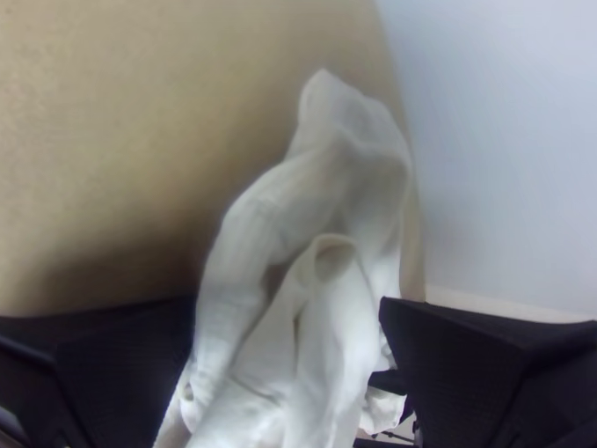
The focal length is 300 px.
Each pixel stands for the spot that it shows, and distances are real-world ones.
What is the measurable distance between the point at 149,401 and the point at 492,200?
764 mm

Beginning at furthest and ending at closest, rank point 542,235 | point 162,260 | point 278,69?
point 542,235 → point 278,69 → point 162,260

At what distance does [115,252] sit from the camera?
7.7cm

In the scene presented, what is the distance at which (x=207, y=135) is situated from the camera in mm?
99

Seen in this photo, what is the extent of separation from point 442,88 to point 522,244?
53.7 centimetres

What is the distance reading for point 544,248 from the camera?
0.65 m

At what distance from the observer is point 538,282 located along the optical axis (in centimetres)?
79.3

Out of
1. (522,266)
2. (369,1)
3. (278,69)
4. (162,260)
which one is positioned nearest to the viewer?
(162,260)

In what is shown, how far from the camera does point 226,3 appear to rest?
90 millimetres

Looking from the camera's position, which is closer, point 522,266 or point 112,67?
point 112,67

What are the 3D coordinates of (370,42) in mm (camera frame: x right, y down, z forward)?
(57, -141, 203)

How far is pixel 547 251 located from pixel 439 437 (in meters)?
0.89

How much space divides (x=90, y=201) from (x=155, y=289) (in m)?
0.04

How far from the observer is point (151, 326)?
2.68 inches

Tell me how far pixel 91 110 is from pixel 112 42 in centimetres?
2.1

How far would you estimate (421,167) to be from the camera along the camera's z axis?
2.168 feet

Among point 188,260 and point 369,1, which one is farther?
point 369,1

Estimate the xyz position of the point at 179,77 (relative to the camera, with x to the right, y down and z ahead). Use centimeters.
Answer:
(-3.7, -4.7, 8.4)

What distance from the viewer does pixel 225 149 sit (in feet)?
0.35

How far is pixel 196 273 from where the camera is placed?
10.2 centimetres

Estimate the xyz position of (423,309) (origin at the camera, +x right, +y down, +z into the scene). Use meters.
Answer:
(0.036, 0.024, 0.080)

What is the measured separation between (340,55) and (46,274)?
18.4 cm
